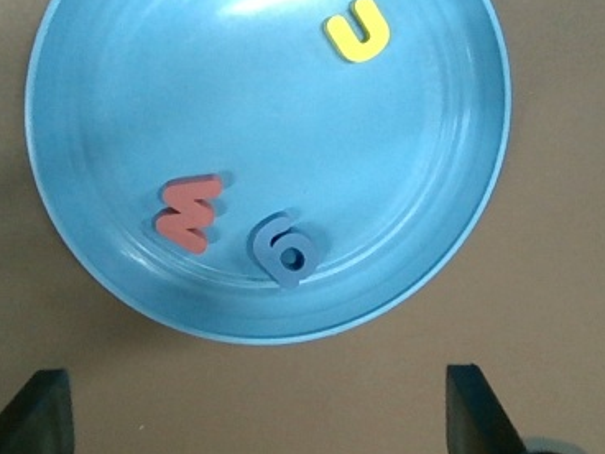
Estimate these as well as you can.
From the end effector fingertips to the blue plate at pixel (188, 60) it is 5.7 inches.
